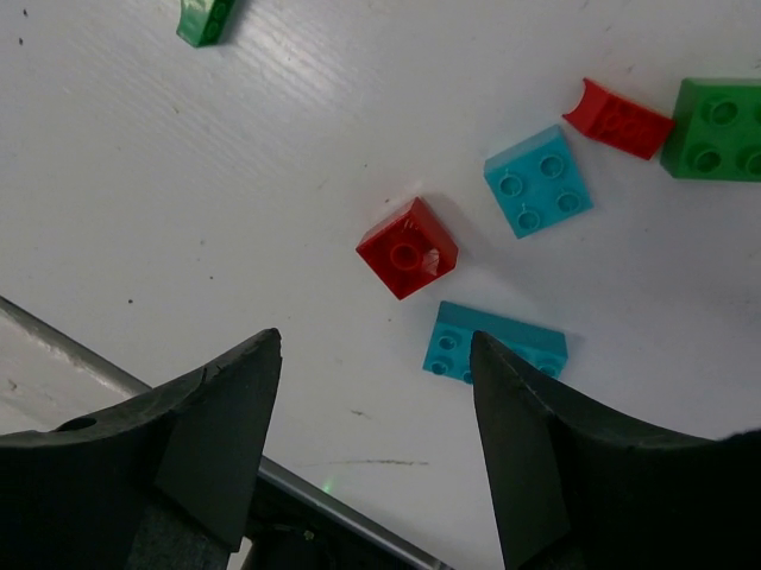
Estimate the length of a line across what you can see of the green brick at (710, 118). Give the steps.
True size ≈ 3.3 cm
Edges: (710, 80), (710, 179)
Apparent size = 179 − 80 = 99 px
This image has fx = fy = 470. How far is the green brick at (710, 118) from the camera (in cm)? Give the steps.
Depth = focal length × true size ÷ apparent size = 470 × 3.3 ÷ 99 = 15.7 cm
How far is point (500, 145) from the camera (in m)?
0.191
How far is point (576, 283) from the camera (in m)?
0.215
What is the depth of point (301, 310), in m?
0.259
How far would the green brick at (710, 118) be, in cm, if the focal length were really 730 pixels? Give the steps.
Depth = focal length × true size ÷ apparent size = 730 × 3.3 ÷ 99 = 24.3 cm
